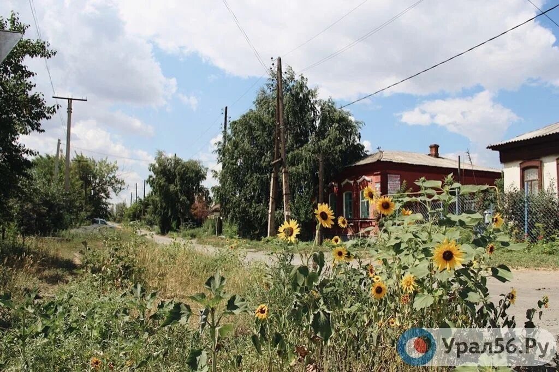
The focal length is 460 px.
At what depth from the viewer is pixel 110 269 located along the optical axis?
679 cm

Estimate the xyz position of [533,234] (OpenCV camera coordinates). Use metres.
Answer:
(8.82, 1.70, 15.98)

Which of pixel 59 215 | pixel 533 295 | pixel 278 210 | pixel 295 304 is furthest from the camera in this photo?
pixel 278 210

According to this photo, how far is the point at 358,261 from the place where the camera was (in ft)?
11.3

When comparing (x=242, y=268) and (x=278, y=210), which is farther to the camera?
(x=278, y=210)

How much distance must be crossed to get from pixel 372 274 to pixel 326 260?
1.92 ft

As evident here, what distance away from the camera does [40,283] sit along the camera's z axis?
7160mm

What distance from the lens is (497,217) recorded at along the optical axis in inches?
131

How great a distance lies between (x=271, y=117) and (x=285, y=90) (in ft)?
5.60

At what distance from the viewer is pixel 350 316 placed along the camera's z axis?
9.59 feet

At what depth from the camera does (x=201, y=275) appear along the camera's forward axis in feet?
25.1

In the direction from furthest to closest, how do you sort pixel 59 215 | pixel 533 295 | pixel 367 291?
pixel 59 215, pixel 533 295, pixel 367 291

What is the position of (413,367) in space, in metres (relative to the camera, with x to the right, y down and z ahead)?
(0.81, 1.11, 2.79)

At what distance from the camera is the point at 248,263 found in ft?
27.5

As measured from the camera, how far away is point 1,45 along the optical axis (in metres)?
3.37

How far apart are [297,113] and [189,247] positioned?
1728cm

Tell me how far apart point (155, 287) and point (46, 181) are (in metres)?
18.7

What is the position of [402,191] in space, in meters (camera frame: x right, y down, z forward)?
(4.99, 0.21, 18.62)

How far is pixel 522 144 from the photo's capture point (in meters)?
18.7

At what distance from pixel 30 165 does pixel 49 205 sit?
934cm

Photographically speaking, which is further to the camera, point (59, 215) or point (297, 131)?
point (297, 131)

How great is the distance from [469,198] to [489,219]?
14.0 metres

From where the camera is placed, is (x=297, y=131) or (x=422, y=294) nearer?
(x=422, y=294)
